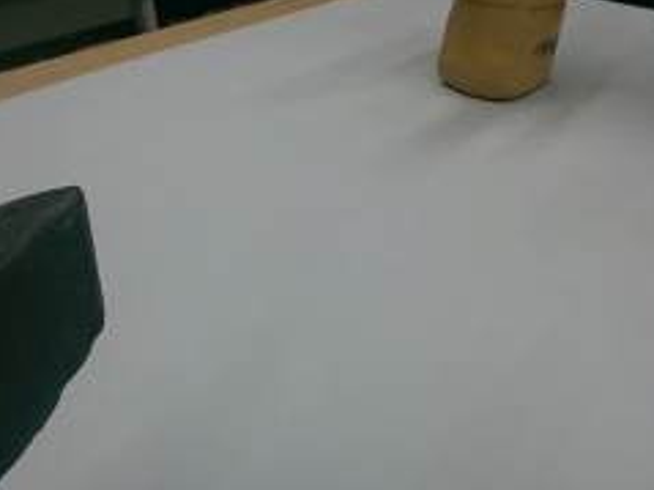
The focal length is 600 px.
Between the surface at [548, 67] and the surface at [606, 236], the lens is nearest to the surface at [606, 236].
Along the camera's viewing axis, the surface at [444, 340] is 21.9 centimetres out.
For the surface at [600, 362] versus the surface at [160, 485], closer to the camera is the surface at [160, 485].
